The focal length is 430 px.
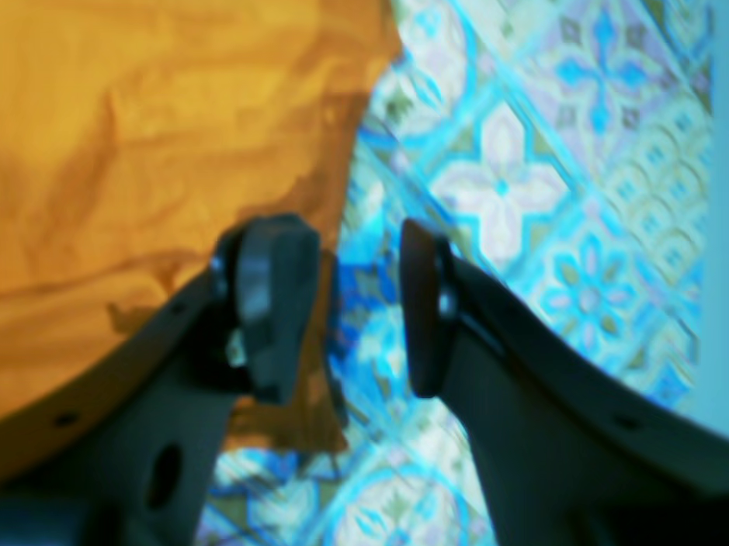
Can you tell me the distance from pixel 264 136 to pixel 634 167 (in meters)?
0.218

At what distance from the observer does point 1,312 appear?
0.563 feet

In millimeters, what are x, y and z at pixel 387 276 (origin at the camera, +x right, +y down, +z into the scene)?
(11, 2, 221)

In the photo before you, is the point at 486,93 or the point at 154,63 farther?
the point at 486,93

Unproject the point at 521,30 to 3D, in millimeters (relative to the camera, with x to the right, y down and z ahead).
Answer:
(84, -130, 232)

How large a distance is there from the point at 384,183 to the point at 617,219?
0.148m

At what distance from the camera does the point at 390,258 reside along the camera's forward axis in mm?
221

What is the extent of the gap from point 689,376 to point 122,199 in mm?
353

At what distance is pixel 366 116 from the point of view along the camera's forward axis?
21.0cm

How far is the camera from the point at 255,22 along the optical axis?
0.191m

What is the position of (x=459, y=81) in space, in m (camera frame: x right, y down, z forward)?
(0.049, -0.099, 0.224)

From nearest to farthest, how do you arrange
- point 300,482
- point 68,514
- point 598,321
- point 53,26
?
point 68,514
point 53,26
point 300,482
point 598,321

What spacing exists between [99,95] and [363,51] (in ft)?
0.397

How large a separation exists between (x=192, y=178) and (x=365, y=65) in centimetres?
9.9

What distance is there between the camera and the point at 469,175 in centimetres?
23.0

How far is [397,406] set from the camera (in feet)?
0.751

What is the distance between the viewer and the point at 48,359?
0.584 ft

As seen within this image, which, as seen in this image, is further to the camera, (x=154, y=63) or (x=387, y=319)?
(x=387, y=319)

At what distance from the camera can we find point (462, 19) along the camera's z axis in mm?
221

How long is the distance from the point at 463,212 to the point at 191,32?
15.6 cm

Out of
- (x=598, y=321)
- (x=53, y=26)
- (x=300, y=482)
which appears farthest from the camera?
(x=598, y=321)

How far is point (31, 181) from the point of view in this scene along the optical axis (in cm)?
17.1

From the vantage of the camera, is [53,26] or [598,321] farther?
[598,321]
